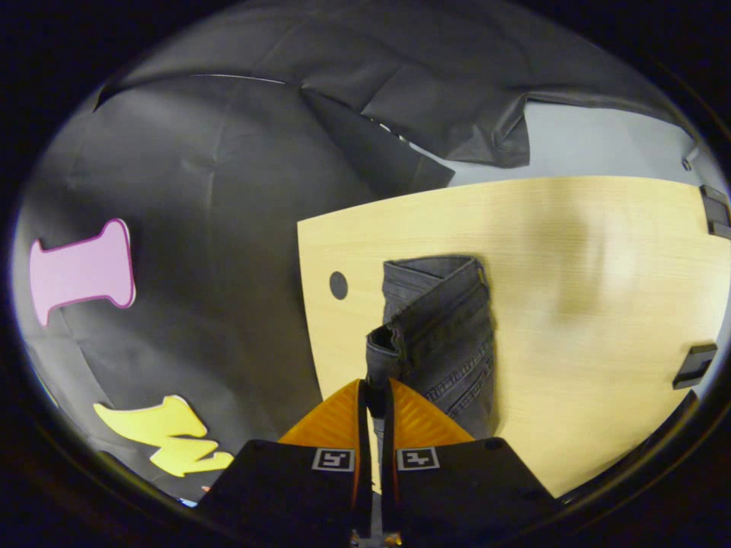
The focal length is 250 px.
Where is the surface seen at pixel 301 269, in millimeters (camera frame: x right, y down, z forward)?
(-154, -14, 577)

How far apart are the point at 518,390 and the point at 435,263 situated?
245 mm

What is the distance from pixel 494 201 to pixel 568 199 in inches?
3.65

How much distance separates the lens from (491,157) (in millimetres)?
795

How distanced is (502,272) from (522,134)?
91.3 cm

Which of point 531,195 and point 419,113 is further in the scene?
point 419,113

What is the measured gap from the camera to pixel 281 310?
0.551 m

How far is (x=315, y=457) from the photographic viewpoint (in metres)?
0.058

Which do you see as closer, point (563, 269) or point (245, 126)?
point (563, 269)

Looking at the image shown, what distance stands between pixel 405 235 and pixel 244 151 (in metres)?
0.414

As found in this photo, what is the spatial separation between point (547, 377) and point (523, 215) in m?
0.239

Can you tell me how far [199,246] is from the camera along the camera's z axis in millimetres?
408

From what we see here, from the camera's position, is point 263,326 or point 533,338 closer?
point 533,338

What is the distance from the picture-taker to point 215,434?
0.404 m

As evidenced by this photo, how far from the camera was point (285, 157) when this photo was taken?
0.498 m

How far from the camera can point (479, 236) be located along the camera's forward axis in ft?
0.908

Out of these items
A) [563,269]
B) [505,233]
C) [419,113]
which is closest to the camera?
[563,269]

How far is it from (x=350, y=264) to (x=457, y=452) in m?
0.412

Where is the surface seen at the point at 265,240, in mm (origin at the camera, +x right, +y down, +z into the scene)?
(-223, -86, 510)

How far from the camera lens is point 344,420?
0.299ft

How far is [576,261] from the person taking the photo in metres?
0.194

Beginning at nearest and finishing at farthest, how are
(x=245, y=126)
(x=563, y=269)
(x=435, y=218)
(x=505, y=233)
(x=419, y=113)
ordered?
(x=563, y=269), (x=505, y=233), (x=435, y=218), (x=245, y=126), (x=419, y=113)

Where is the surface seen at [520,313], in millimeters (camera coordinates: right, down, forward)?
(192, 55, 256)
